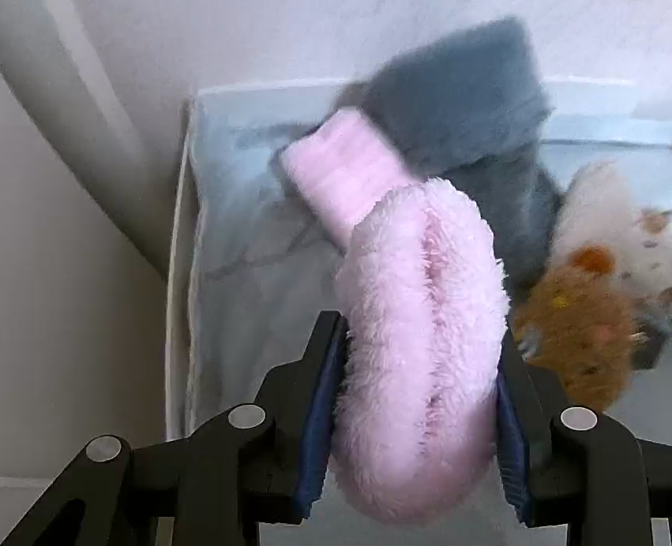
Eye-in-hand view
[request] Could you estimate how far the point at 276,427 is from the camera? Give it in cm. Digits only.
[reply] 8.3
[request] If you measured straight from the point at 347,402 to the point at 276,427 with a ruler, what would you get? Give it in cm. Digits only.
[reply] 1.9
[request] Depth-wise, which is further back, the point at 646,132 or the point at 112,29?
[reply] point at 646,132
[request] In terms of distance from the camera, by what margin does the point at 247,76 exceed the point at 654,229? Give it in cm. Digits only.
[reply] 4.3
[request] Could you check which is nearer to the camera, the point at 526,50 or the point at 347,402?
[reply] point at 347,402
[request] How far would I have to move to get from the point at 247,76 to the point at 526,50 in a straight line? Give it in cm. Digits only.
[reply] 15.2
